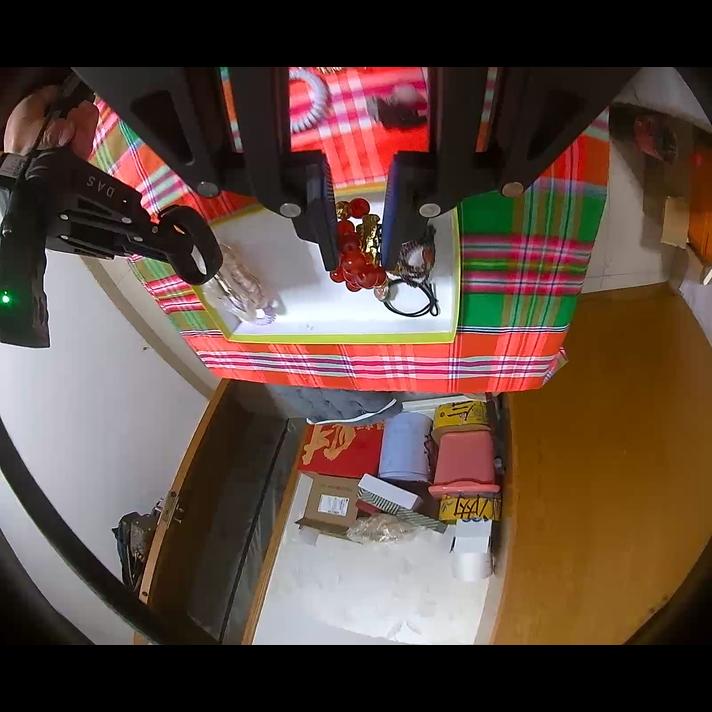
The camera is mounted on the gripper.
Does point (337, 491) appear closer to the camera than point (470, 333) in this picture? no
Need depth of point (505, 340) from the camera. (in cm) Approximately 27.9cm.
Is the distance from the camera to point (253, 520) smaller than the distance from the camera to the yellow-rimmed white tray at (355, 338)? no
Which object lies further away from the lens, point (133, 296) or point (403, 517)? I think point (133, 296).
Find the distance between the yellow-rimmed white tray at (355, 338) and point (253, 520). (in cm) 176.8cm
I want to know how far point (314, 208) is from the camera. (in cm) Around 7.9cm.
